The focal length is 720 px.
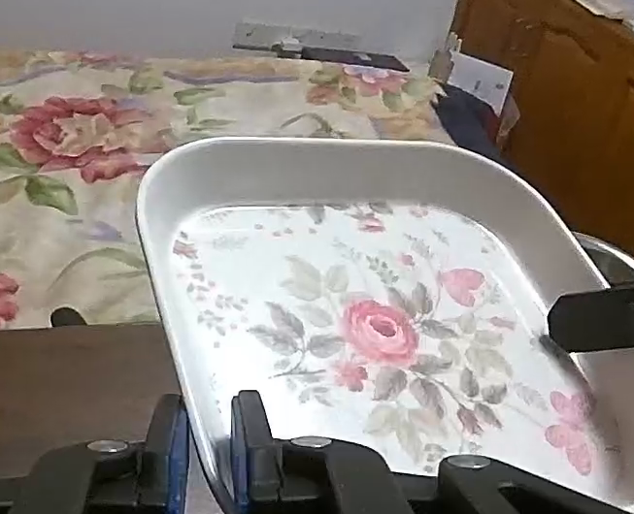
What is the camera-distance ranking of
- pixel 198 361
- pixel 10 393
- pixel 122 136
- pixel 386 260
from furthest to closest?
1. pixel 122 136
2. pixel 10 393
3. pixel 386 260
4. pixel 198 361

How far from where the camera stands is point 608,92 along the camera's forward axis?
1.76 metres

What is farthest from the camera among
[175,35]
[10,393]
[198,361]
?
[175,35]

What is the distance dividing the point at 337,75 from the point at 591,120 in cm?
77.7

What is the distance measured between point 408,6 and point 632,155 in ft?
3.25

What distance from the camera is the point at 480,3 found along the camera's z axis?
88.50 inches

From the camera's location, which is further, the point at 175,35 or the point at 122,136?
the point at 175,35

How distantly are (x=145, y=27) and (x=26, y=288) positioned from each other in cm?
148.2

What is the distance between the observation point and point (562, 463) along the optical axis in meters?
0.20

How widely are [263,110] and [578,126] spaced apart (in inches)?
39.22

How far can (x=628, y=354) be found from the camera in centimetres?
21.9

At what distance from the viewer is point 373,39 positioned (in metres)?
2.37

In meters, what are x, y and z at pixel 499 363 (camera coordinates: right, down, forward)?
(0.057, 0.033, 0.219)

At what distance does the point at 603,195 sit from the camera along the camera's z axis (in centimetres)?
180.5

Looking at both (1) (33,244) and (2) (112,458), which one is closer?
(2) (112,458)

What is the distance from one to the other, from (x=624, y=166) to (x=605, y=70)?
0.855 feet

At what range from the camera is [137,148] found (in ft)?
3.64

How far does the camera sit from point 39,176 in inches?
38.39

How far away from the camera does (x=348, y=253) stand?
0.756 ft

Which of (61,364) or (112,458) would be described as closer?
(112,458)

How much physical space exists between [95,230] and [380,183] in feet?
2.39

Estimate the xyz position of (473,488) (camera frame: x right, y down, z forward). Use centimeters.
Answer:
(2.1, 3.1, 9.2)

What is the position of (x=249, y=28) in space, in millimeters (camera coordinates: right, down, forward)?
(-203, -720, 2195)
